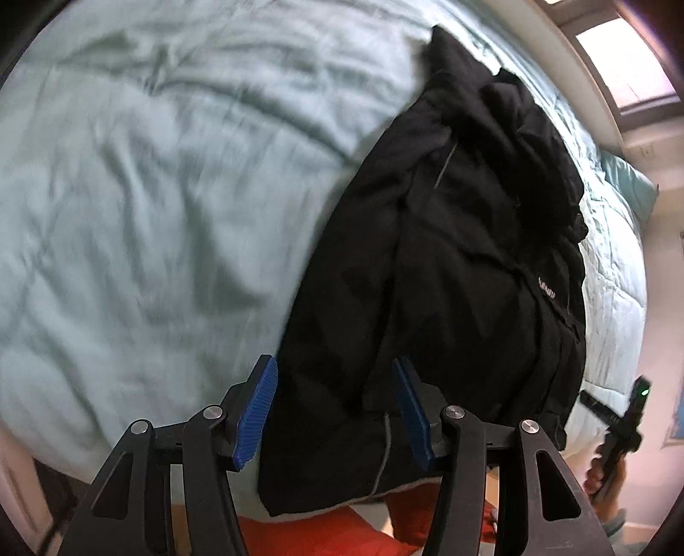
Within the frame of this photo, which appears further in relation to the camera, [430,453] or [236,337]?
[236,337]

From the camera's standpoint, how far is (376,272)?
0.505 feet

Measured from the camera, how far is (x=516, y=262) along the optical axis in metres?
0.253

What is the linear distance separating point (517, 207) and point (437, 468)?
0.305 m

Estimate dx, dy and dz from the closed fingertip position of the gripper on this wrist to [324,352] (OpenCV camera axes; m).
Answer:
(-0.007, -0.001, 0.013)

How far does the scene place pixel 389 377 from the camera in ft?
0.520

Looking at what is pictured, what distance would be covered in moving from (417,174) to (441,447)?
17.0 cm

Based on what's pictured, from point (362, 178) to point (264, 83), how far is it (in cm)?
10.5

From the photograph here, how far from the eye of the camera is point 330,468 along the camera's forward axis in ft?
0.459

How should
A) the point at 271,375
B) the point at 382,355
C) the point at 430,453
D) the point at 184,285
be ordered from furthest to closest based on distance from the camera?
1. the point at 382,355
2. the point at 184,285
3. the point at 271,375
4. the point at 430,453

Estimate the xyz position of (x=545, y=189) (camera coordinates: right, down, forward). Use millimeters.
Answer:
(258, -127, 236)

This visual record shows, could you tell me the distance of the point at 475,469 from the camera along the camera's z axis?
0.048m

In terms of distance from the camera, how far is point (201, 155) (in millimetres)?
126

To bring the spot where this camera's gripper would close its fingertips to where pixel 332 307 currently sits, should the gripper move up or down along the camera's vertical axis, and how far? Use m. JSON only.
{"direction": "up", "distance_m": 0.026}

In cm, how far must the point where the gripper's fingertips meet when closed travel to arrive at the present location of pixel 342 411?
3.9

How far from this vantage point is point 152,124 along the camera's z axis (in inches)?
4.34

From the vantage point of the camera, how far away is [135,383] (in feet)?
0.348

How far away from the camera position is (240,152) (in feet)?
0.448

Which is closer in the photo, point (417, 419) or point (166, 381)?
point (417, 419)

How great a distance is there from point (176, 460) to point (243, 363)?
83 millimetres

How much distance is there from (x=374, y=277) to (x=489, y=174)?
19.2 centimetres

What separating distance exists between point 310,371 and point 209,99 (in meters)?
0.187

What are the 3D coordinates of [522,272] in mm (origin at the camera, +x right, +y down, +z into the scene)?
(213, -22, 253)

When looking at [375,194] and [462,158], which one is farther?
[462,158]

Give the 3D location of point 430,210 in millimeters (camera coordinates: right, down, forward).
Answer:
(67, -58, 177)

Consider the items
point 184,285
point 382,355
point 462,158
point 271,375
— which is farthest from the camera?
point 462,158

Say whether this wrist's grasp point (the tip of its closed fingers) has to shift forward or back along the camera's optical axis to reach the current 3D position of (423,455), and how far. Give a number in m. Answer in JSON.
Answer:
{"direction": "back", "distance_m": 0.067}
